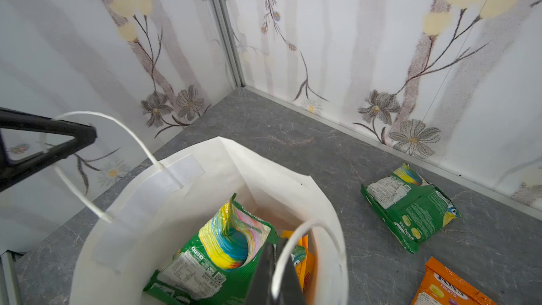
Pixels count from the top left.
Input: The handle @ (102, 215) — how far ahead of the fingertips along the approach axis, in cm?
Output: approx. 8.0 centimetres
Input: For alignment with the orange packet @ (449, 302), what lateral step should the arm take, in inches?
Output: 10.2 inches right
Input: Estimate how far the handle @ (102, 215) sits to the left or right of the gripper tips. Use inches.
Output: 6.3 inches left
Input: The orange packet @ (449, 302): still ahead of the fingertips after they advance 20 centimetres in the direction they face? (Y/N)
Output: N
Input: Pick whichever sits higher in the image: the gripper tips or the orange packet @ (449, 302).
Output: the gripper tips
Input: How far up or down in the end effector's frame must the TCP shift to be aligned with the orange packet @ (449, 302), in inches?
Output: 9.9 inches down
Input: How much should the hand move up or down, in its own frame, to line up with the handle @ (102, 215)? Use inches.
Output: 2.4 inches down
